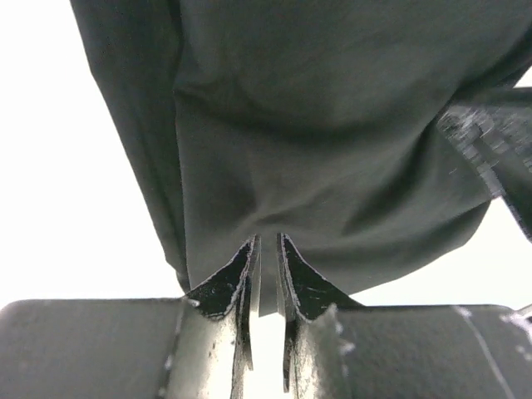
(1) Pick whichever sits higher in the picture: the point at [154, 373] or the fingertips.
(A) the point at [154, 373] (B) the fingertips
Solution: B
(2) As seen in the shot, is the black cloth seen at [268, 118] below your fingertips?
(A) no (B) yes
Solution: A
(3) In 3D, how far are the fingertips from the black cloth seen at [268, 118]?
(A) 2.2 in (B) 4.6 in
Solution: A
